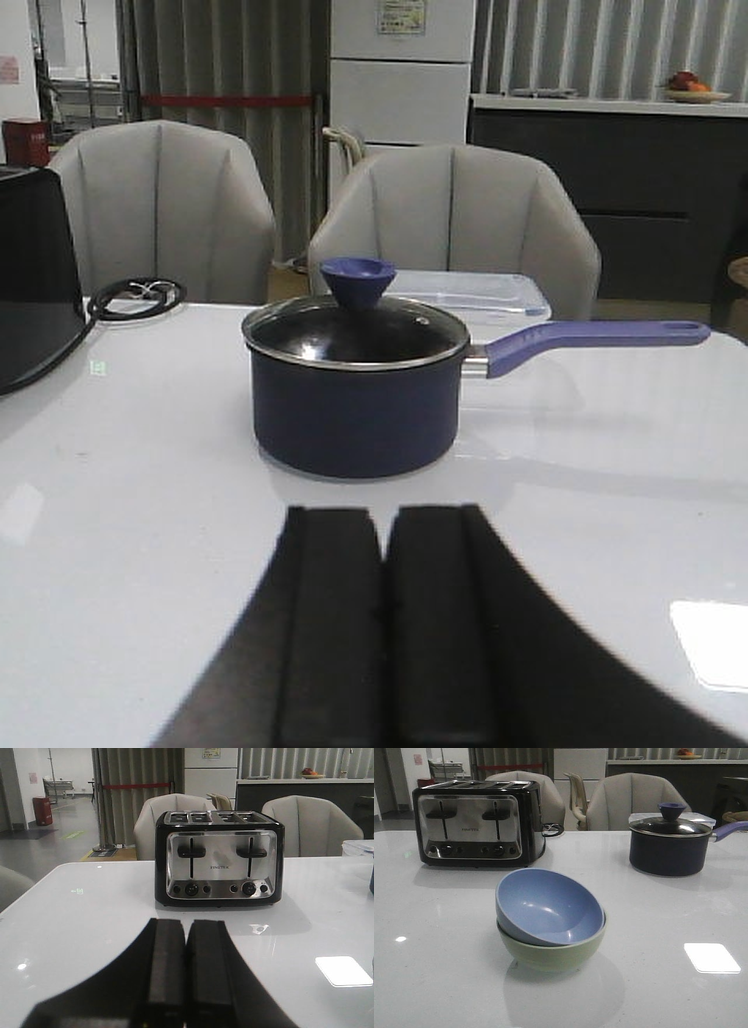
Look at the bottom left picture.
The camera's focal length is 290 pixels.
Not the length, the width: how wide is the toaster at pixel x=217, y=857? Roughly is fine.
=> 25cm
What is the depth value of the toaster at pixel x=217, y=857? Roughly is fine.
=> 56cm
